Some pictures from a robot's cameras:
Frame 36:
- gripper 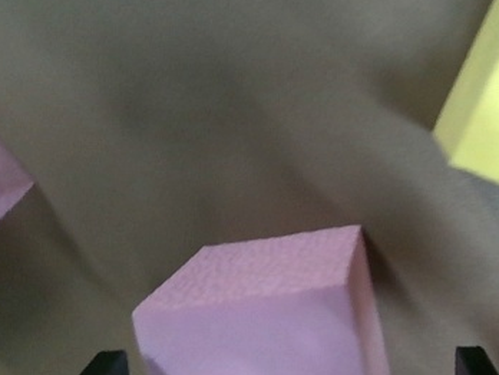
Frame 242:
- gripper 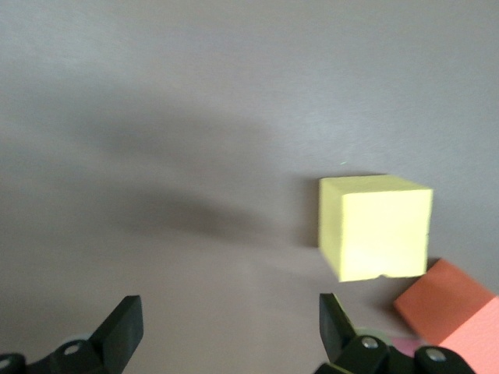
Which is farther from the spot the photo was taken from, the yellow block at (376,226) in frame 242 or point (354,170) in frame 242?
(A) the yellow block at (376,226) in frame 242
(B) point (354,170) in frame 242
B
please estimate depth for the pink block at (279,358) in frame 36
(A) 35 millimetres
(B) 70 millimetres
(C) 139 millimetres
C
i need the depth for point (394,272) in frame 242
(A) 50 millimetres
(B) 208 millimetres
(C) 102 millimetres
B
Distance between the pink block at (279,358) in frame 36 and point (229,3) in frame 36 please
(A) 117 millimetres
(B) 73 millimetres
A
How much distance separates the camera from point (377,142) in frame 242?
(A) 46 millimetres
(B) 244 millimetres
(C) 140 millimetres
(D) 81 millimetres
B
